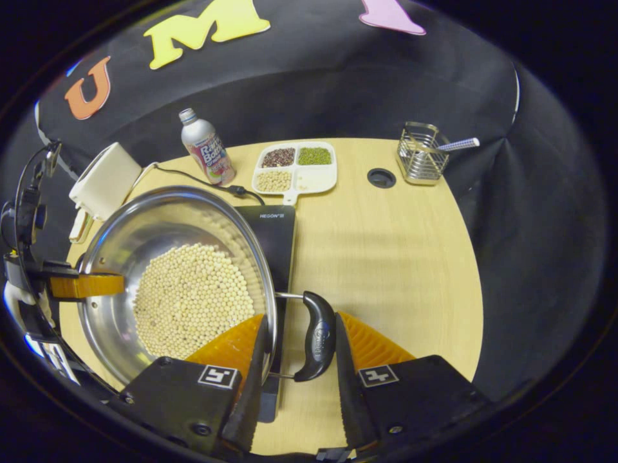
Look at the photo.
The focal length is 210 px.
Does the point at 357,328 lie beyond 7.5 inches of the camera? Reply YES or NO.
NO
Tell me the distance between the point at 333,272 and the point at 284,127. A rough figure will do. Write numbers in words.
Nineteen inches
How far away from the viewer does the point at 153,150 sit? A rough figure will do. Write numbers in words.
Twenty-one inches
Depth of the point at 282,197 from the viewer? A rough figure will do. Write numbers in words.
Fourteen inches
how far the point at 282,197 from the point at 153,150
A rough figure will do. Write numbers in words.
Twenty-four inches
